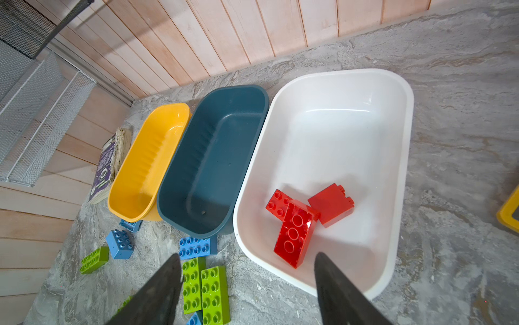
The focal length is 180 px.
Input: To wedge a folded napkin into the gap between the smaller red lego seen at (330,201) and the blue brick seen at (195,247), which side of the blue brick seen at (195,247) should it go against, from the camera's view: right or left?
(a) right
(b) left
Output: a
Input: Cropping steadily from the left border, which object starts losing pixels first: the blue brick seen at (195,247) or the smaller red lego seen at (330,201)?
(a) the smaller red lego
(b) the blue brick
Output: b
